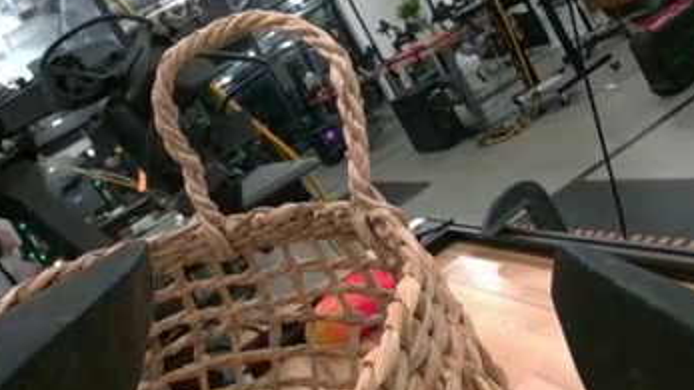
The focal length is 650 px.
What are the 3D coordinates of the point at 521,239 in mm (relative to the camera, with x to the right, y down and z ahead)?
(184, 46, 708)

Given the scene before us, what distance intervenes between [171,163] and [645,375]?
571 mm

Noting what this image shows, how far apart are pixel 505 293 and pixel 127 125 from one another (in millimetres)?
405

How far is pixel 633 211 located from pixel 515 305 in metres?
2.338

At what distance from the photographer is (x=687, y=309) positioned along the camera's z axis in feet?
0.273

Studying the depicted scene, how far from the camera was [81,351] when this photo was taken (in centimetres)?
7.7

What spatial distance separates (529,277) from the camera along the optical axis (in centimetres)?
66.0

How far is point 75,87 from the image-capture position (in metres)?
0.606

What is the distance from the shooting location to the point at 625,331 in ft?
0.299

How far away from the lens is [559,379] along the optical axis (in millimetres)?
494

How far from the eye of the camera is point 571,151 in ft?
12.518

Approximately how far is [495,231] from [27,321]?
707 mm

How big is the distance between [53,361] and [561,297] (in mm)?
78

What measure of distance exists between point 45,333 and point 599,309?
7.5cm

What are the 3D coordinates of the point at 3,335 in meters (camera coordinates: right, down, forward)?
(-0.038, 0.016, 0.070)

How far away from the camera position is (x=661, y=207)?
104.32 inches

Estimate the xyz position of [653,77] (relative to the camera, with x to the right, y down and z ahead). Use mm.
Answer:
(1784, -696, 3868)

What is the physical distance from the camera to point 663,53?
12.373 feet
